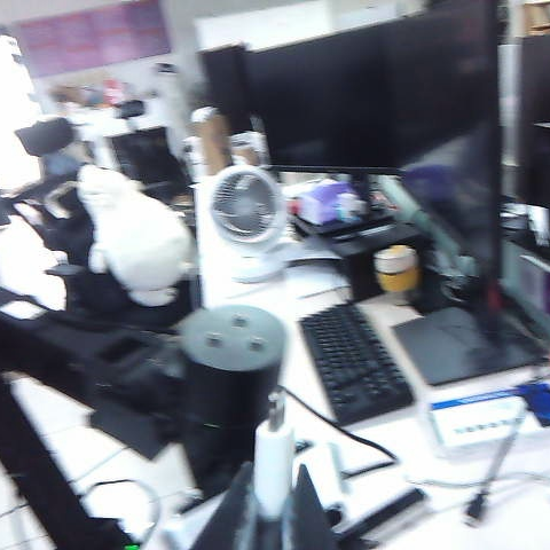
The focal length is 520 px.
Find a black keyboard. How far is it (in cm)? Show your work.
Position in the image: (364, 384)
Edge pixels: (319, 376), (386, 349)
Apparent size = √((386 − 319)² + (376 − 349)²) = 72 px
Physical size ≈ 13.0 cm
Depth = focal length × physical size / apparent size = 520 × 13.0 / 72 = 93.9 cm
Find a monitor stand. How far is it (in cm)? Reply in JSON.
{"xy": [454, 344], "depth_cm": 97.5}
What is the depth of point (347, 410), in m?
0.826
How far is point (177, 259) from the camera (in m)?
2.177
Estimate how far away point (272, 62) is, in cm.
133.7
